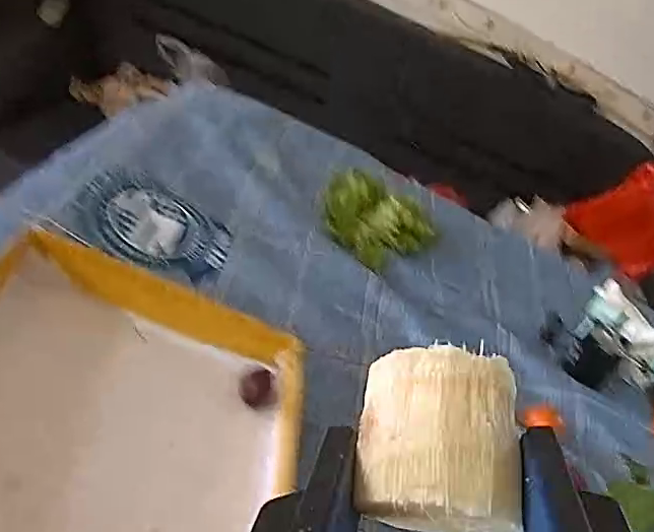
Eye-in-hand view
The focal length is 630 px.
Estimate depth: point column 647, row 31.

About 166.1 centimeters.

Estimate depth: point column 333, row 217.

About 71.5 centimeters.

Estimate depth: point column 323, row 41.

About 162.2 centimeters.

Estimate depth: point column 73, row 165.

About 58.2 centimeters.

Estimate depth: point column 320, row 51.

About 162.5 centimeters.

